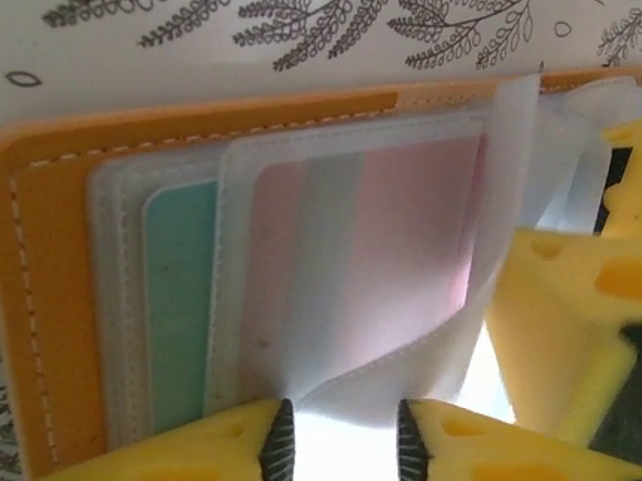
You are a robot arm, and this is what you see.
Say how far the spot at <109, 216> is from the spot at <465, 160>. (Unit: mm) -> 61 millimetres
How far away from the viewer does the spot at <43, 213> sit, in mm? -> 63 millimetres
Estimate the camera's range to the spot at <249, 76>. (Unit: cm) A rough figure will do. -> 8 centimetres
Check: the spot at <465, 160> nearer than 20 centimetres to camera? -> Yes
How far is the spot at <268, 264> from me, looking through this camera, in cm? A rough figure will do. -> 8 centimetres
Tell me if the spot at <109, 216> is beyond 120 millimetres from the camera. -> No
